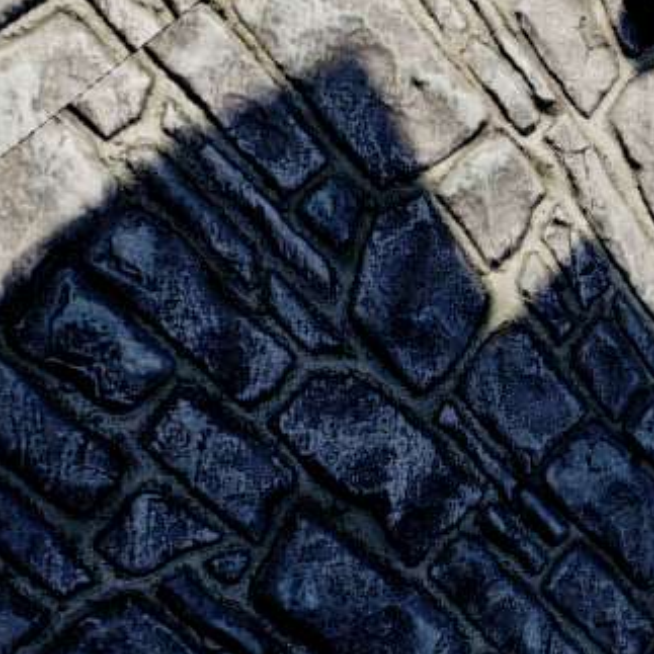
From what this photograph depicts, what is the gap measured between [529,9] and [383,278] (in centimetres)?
173

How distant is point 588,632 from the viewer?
12.4ft

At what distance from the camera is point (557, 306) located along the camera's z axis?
11.9ft

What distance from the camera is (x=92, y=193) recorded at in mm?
2894

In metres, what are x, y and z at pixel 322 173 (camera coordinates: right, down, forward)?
(0.00, -0.75, 3.18)

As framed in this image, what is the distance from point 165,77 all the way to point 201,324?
1.09 metres

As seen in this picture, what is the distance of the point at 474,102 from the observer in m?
3.41

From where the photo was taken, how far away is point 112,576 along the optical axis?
297 centimetres

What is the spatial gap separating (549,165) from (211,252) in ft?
6.40

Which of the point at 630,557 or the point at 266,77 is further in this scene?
the point at 630,557

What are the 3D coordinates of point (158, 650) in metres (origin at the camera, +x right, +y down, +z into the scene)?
(-0.74, 1.48, 3.04)

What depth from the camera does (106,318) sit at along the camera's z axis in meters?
2.93

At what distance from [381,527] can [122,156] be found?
7.09 feet

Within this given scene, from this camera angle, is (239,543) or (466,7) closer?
(239,543)

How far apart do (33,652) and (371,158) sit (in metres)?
2.69

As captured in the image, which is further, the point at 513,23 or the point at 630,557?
the point at 630,557

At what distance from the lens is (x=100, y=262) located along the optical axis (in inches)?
115

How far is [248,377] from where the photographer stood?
3.11 m

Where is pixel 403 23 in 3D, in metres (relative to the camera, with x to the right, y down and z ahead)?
(0.41, -1.54, 3.28)

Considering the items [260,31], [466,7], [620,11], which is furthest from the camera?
[620,11]

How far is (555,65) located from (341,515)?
273 centimetres

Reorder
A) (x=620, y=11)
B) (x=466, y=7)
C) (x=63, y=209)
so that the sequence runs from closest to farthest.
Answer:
(x=63, y=209)
(x=466, y=7)
(x=620, y=11)

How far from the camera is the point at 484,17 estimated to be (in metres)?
3.41
